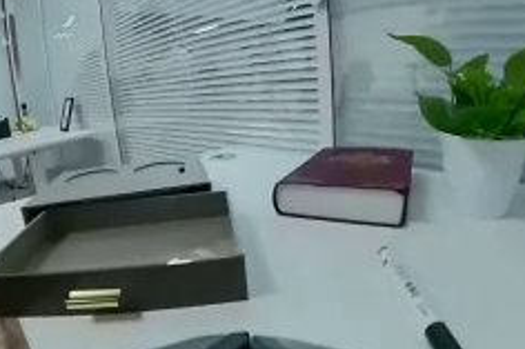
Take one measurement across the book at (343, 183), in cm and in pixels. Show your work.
True size ≈ 15.1 cm
Opposite edges: (285, 178), (409, 189)
Size in the image = √((409 - 285)² + (189 - 178)²) = 124 px
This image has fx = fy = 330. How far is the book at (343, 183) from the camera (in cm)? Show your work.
Depth = focal length · true size / size in the image = 330 · 15.1 / 124 = 40.2 cm
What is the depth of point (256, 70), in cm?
79.0
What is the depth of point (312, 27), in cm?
65.7
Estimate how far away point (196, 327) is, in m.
0.228
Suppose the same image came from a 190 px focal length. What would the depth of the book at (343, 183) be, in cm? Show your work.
Depth = focal length · true size / size in the image = 190 · 15.1 / 124 = 23.1 cm
